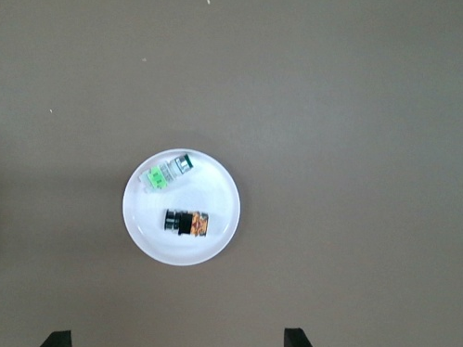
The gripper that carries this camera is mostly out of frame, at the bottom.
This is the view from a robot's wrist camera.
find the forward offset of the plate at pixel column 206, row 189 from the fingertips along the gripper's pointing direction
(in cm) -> 41.9
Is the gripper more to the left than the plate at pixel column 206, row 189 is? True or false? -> true
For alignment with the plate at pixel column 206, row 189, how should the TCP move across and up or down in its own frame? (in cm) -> 2.3 to the right, 3.7 up
